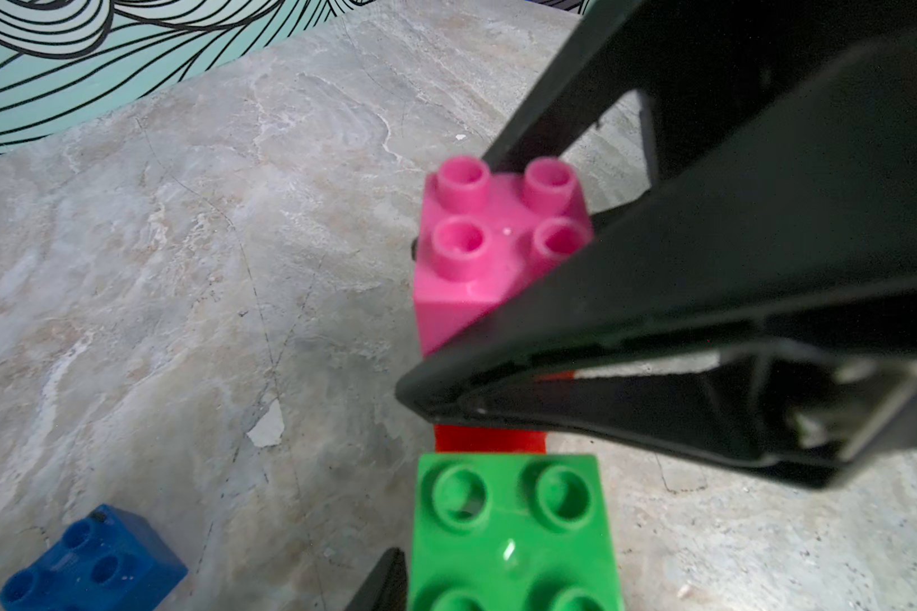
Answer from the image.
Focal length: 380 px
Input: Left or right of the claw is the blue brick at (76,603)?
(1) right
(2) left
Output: 2
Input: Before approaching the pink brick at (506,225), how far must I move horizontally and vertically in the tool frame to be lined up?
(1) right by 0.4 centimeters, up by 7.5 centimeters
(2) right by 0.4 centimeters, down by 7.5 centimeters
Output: 1
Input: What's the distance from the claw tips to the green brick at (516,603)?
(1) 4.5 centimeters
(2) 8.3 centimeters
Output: 1
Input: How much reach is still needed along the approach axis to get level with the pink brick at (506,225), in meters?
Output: 0.005 meters
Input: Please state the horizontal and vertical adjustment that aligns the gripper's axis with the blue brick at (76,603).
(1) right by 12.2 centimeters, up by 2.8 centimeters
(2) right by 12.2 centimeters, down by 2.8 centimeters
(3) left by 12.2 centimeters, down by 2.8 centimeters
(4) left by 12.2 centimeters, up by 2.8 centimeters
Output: 3
